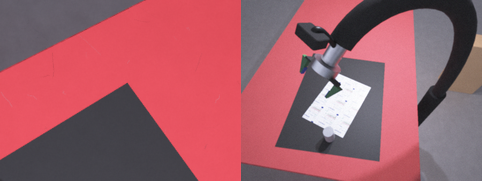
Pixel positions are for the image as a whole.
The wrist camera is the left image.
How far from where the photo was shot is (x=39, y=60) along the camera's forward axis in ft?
1.709

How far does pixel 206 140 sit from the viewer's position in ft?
1.734

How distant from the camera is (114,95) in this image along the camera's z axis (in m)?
0.525

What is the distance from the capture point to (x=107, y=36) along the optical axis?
548 mm

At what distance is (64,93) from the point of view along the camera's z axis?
514 mm

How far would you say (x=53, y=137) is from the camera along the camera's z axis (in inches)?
19.47

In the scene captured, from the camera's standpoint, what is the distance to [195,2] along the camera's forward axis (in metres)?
0.590
